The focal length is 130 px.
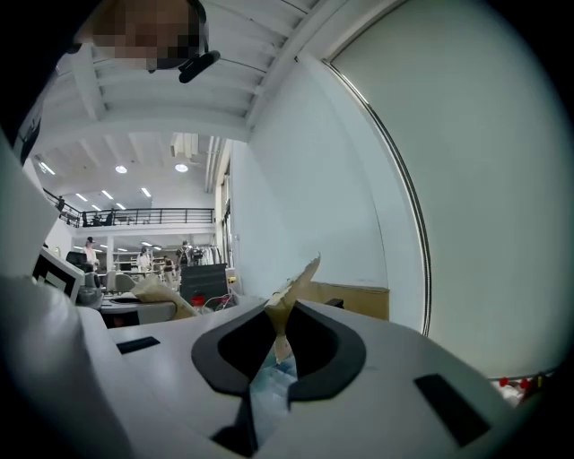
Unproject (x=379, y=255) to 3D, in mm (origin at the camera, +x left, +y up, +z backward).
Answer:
(-303, -82, -391)

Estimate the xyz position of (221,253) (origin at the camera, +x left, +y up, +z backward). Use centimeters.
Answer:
(240.9, -84.6, -465.1)

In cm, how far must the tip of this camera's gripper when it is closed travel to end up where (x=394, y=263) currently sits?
40.3

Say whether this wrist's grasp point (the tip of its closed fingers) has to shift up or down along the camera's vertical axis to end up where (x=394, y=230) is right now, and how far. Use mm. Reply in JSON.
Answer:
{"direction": "up", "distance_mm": 51}

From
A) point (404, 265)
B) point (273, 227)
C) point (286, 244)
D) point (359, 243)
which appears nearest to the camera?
point (404, 265)

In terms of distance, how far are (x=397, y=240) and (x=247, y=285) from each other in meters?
1.723

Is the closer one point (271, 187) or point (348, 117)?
point (348, 117)

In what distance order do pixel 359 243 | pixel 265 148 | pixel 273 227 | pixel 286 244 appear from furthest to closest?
pixel 265 148 → pixel 273 227 → pixel 286 244 → pixel 359 243

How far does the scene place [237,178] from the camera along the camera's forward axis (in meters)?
2.018

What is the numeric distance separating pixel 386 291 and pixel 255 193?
132.2cm

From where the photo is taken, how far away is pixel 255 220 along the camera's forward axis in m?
1.352

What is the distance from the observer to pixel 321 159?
607 mm

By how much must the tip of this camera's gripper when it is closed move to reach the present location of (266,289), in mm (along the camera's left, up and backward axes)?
(179, -475, -1042)

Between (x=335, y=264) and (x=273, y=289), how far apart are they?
0.659 m

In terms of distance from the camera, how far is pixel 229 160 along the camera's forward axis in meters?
4.075

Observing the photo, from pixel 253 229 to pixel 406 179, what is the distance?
1304mm

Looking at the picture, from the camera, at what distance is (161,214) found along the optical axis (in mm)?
4167

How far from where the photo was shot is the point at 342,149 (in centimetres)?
50.6

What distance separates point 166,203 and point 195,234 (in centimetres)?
172.4

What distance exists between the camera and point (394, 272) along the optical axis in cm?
33.6

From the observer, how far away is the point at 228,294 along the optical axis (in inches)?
48.99

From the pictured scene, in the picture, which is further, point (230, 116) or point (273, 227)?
point (230, 116)

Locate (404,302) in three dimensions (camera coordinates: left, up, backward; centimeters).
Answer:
(-34.4, -21.3, -29.4)

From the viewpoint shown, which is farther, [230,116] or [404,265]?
[230,116]

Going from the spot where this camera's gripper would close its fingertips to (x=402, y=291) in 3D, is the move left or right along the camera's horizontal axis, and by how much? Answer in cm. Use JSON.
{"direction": "right", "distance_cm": 34.4}

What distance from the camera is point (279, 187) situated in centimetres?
94.0

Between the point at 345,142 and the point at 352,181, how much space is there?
0.179 m
